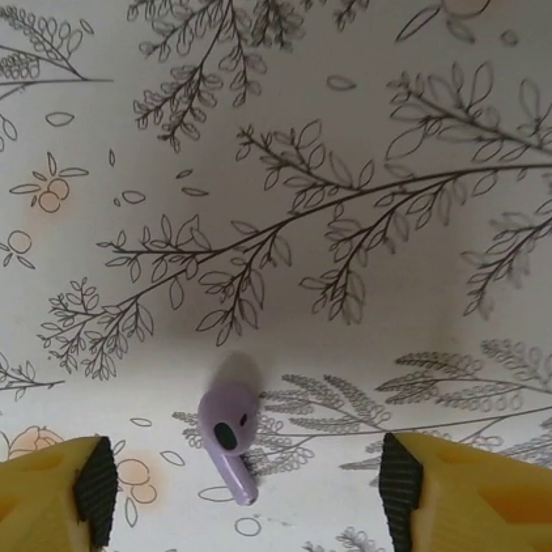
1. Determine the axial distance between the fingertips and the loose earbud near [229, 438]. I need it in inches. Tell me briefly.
Approximately 0.5 inches.
